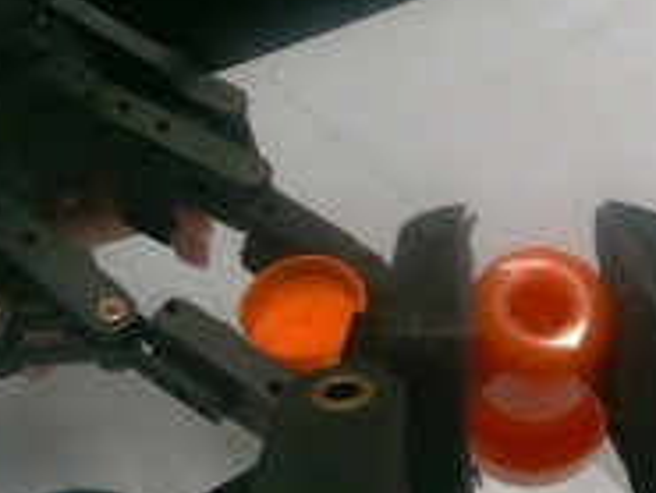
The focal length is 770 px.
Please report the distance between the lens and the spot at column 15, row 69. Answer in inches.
7.2

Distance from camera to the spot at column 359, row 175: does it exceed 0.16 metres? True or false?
true

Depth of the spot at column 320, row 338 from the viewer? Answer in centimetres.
16.6

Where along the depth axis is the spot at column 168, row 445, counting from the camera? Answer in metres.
0.264

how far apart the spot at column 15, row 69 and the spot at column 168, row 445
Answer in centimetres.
13.3

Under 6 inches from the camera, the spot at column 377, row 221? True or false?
false

